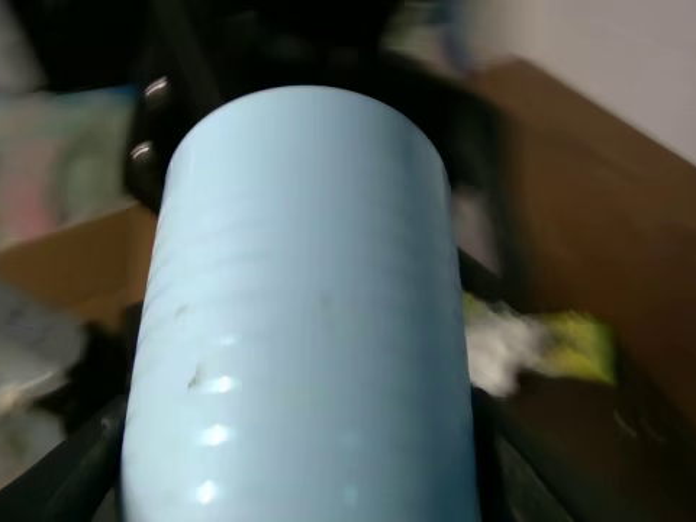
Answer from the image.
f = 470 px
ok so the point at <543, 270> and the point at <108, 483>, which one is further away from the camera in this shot The point at <543, 270>.
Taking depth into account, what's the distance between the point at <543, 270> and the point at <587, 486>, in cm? 54.8 cm.
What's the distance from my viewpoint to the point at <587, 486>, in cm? 6.7 cm.
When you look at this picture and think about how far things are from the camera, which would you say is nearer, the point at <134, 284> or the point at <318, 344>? The point at <318, 344>.
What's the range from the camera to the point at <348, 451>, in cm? 6.9 cm.
